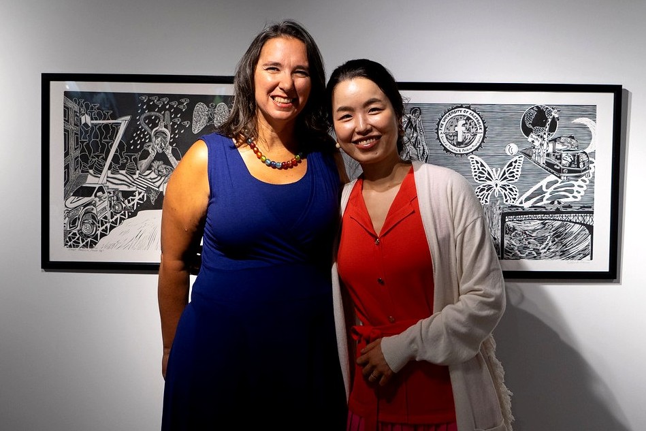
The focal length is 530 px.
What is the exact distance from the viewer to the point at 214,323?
1.32 m

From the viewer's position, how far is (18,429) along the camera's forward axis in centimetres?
193

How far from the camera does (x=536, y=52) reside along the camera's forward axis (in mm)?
1812

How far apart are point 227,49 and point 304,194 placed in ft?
2.48

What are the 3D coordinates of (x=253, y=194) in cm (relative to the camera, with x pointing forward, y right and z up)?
(130, -17, 5)

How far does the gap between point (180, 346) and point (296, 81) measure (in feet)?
2.40

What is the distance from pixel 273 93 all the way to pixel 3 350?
1427 millimetres

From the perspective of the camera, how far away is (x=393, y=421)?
125 cm

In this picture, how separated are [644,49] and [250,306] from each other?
159cm

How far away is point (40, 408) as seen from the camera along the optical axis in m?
1.92

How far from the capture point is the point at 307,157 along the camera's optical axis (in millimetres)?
1411

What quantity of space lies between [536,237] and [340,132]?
93 centimetres

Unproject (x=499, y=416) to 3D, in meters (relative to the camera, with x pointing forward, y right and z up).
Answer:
(1.24, 0.41, -0.47)

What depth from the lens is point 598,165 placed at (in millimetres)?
1823

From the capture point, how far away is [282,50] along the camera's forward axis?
132 cm

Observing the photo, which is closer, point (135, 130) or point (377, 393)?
point (377, 393)

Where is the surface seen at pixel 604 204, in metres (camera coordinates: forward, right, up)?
(1.83, 0.97, 0.04)

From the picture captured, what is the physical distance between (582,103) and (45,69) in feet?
6.05

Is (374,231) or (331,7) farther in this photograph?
(331,7)

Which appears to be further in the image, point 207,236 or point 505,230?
point 505,230

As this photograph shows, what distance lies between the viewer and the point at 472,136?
1812mm
